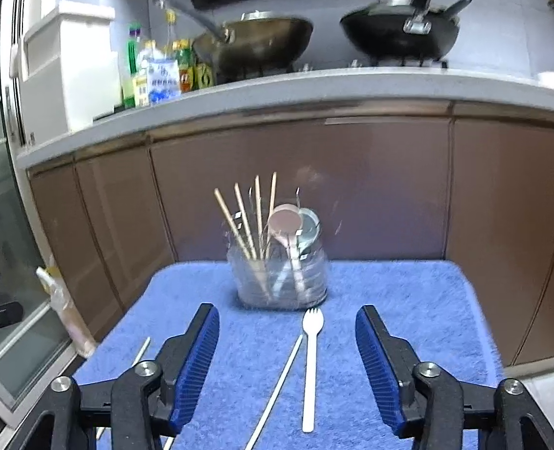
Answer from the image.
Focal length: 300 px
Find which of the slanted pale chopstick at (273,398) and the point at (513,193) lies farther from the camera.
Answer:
The point at (513,193).
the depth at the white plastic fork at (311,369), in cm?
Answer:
32.7 centimetres.
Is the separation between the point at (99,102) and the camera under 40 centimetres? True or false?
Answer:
False.
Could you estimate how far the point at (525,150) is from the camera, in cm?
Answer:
38.8 centimetres.
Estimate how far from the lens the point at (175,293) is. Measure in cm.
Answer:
52.9 centimetres.
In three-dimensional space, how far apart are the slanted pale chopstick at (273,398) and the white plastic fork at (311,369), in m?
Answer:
0.058 metres.
